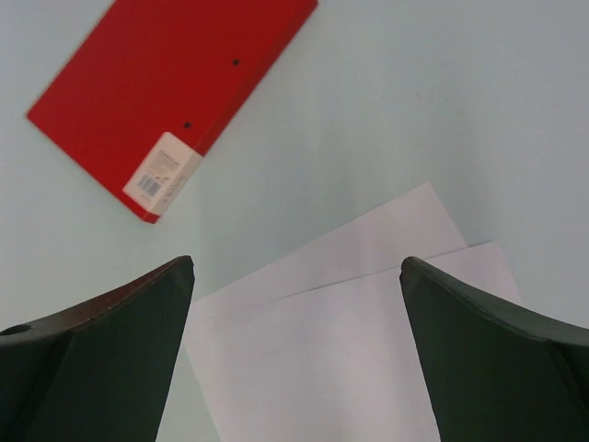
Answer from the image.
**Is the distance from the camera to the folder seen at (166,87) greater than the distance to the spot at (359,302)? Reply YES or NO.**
YES.

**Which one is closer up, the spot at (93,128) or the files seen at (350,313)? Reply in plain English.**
The files seen at (350,313), it seems.

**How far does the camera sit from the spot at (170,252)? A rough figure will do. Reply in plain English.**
About 39 centimeters from the camera.

